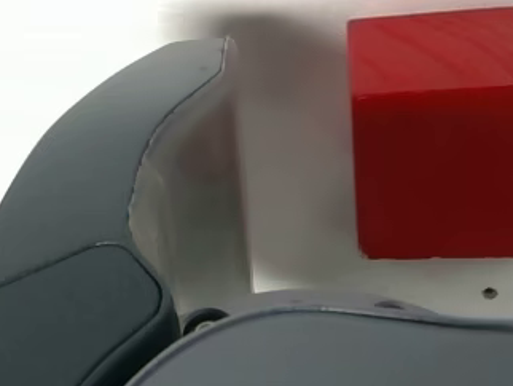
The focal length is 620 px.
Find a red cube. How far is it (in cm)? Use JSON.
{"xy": [458, 131], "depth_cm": 11.3}
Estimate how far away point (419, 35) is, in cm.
13.3
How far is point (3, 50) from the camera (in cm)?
16.6
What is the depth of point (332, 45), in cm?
15.3
